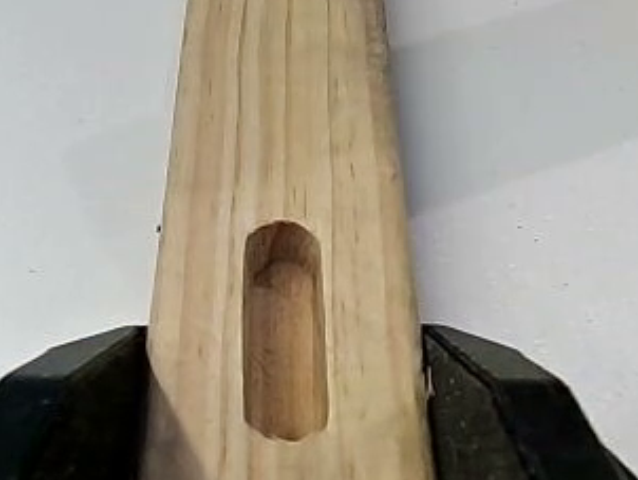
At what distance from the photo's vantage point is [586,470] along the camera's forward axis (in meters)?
0.061

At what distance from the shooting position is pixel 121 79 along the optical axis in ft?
0.529

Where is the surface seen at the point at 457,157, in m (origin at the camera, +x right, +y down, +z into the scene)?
(0.031, -0.018, 0.146)

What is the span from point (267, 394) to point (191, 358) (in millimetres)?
13

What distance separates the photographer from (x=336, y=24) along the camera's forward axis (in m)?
0.131

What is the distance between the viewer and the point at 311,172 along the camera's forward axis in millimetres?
109

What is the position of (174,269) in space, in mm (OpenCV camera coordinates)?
(-23, 5, 99)

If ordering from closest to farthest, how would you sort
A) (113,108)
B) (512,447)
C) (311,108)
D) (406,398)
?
(512,447) → (406,398) → (311,108) → (113,108)

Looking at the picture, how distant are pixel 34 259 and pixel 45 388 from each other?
0.071 meters

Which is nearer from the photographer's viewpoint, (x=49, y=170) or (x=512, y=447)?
(x=512, y=447)

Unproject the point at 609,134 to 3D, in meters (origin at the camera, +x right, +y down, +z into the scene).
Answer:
(0.065, -0.023, 0.150)

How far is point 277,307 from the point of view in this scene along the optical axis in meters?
0.101

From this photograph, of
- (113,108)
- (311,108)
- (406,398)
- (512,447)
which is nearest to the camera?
(512,447)

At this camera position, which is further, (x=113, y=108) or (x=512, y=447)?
(x=113, y=108)

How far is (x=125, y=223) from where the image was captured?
0.138 meters

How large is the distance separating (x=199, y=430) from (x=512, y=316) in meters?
0.067

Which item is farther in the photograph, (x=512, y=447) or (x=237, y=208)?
(x=237, y=208)

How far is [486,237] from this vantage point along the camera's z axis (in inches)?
5.25

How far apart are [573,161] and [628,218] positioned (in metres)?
0.018

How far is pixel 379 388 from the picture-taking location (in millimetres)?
86

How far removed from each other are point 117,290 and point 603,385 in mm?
95

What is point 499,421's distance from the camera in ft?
0.217

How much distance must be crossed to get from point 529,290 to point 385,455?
58 millimetres
